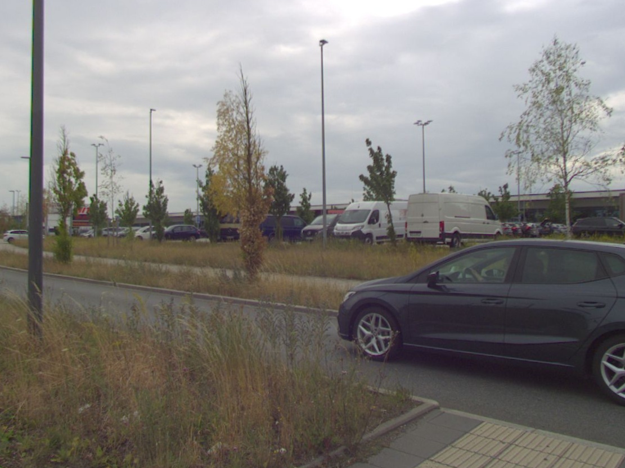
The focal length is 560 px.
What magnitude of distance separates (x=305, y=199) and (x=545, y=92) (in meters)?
50.5

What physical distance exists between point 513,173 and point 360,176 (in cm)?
839

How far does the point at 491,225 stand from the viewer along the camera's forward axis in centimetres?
2858

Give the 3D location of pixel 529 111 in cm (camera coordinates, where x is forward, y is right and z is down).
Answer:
(1690, 632, -351)

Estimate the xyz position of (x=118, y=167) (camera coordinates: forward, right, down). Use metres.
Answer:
(33.35, -11.85, -3.95)

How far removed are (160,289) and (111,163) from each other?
21.3 meters

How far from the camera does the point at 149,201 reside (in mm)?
41862

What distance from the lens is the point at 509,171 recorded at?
1735 centimetres

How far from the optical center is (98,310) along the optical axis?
10.3 m

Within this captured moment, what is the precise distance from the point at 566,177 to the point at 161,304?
11488mm

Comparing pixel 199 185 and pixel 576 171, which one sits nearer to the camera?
pixel 576 171

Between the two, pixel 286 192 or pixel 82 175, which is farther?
pixel 286 192

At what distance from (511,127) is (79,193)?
51.3 feet

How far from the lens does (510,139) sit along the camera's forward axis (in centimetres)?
1625

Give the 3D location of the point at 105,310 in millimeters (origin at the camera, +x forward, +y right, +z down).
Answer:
(10357, -3908, 1411)

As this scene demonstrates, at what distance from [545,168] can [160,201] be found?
102 feet

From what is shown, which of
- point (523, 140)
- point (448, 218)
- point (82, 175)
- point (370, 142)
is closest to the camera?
point (523, 140)

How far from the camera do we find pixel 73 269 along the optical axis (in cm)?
1939

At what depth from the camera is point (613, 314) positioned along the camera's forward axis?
16.9 feet

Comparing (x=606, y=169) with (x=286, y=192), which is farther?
(x=286, y=192)

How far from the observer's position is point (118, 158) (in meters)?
33.5

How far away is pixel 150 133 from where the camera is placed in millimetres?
44040

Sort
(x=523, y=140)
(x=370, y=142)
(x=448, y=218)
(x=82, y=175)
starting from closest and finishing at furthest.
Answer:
(x=523, y=140)
(x=82, y=175)
(x=370, y=142)
(x=448, y=218)
